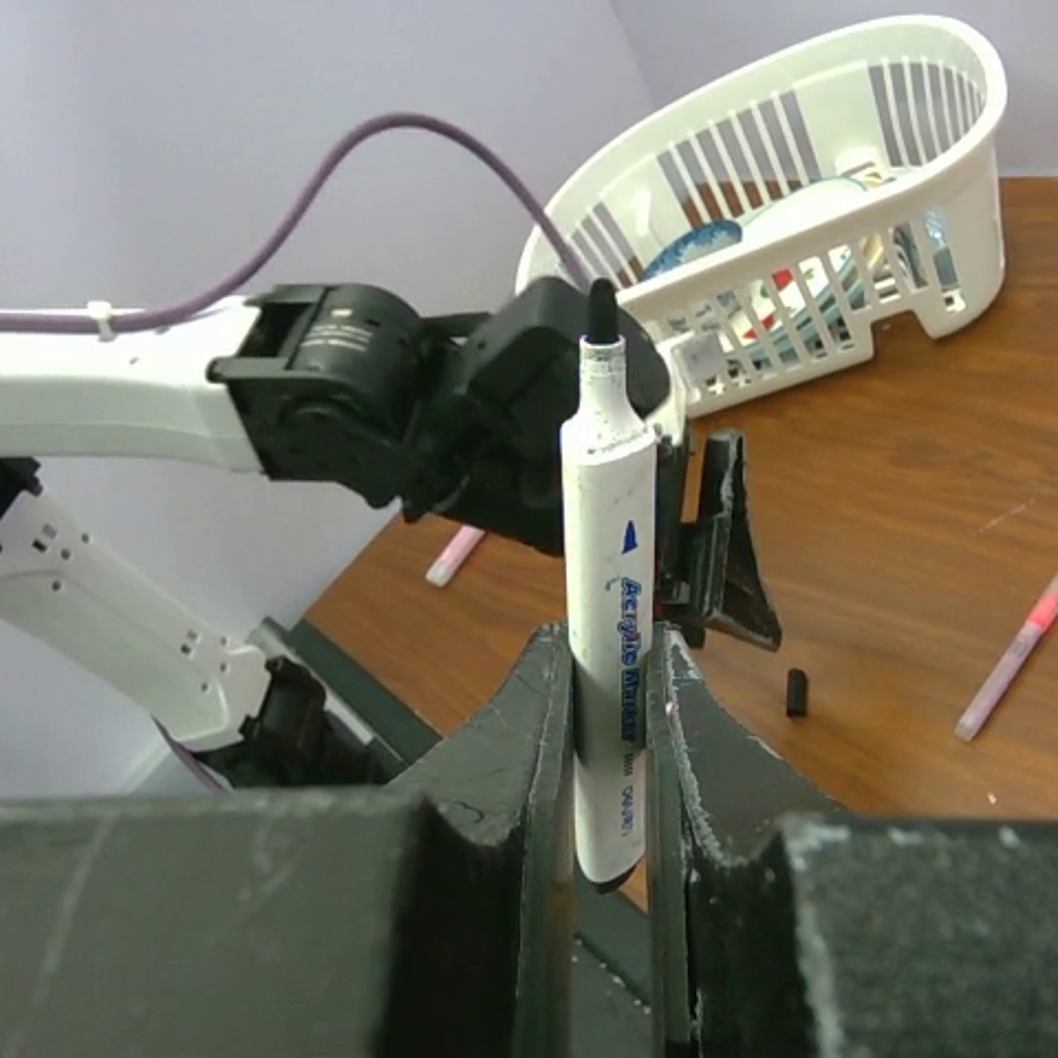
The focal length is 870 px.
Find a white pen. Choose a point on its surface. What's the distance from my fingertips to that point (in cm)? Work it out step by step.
Where the fingertips would meet: pixel (611, 647), depth ≈ 14.9 cm
White pen: pixel (609, 446), depth ≈ 11.3 cm
Ahead = object depth - fingertip depth = 11.3 - 14.9 = -3.6 cm
Right of the fingertips ≈ 0.0 cm
Down from the fingertips ≈ -3.0 cm
Total distance = sqrt(ahead^2 + right^2 + down^2) = sqrt((-3.6)^2 + 0.0^2 + (-3.0)^2) = 4.7 cm
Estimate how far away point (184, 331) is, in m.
0.354
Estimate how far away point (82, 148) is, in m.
0.681
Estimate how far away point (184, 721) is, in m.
0.549
